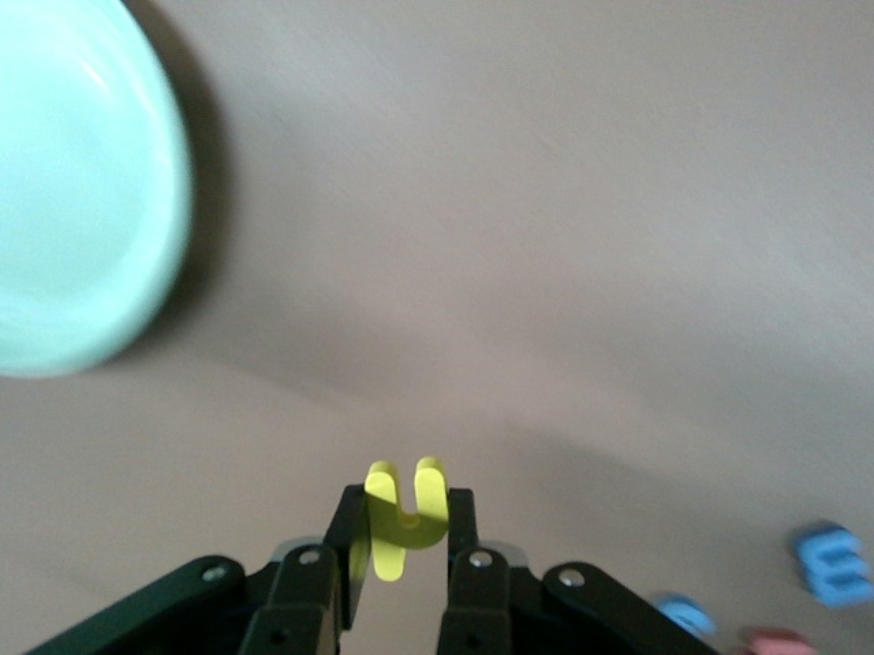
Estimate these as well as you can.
(1) Which way is the round pale green plate located at column 96, row 167, left or right of the gripper jaws? Answer in a sentence.
Solution: Relative to the gripper, the round pale green plate located at column 96, row 167 is on the left.
(2) how far ahead along the gripper direction is the round pale green plate located at column 96, row 167
Roughly is fine. Answer in a sentence.
Solution: The axial distance from the jaws to the round pale green plate located at column 96, row 167 is 93 mm.
